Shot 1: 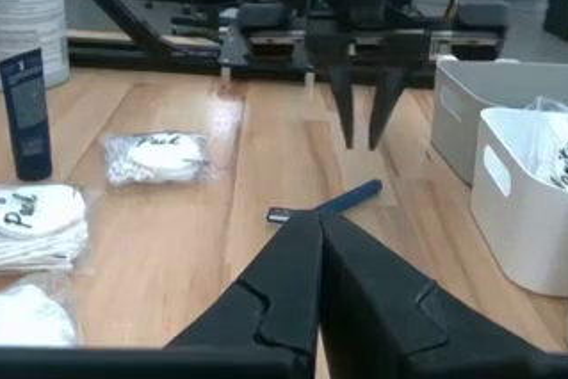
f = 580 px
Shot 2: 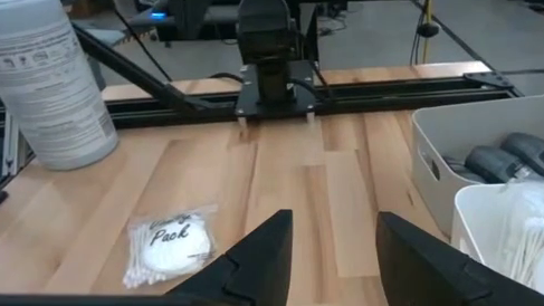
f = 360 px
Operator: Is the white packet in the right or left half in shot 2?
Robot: left
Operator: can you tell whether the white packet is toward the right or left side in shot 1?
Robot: left
